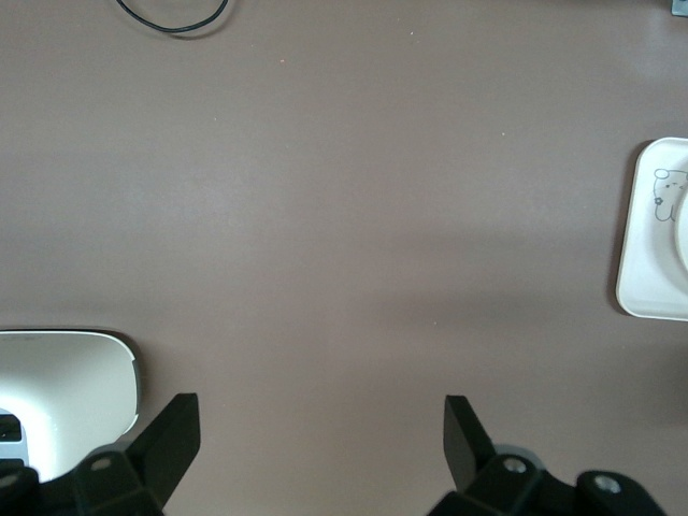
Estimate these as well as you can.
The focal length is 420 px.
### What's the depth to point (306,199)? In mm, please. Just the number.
503

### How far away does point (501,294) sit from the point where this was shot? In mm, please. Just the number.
520

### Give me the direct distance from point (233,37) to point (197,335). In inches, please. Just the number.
14.2

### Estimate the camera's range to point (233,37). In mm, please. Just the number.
481

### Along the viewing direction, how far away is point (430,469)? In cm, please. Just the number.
54.4

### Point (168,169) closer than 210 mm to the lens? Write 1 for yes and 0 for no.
0

